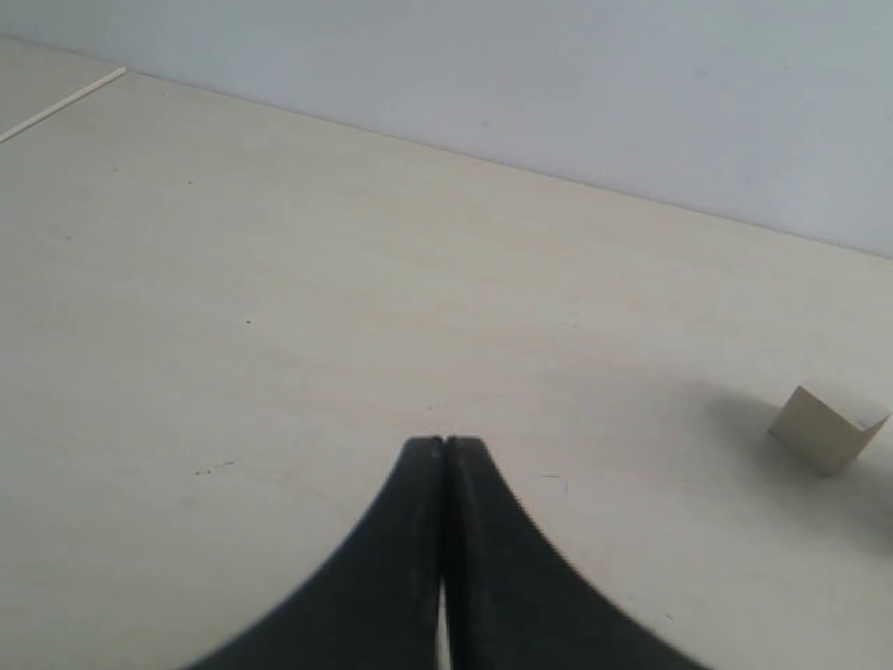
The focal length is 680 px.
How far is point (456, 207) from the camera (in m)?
0.586
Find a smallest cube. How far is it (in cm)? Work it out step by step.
Location: (826, 422)
Opposite edges: (801, 456), (852, 391)
Span in the image = sqrt((852 - 801)**2 + (456 - 391)**2) = 83 px
True span ~ 4.7 cm
Distance from the camera = focal length * true span / span in the image = 680 * 4.7 / 83 = 38.5 cm
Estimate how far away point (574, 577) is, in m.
0.076
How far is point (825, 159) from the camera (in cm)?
61.9
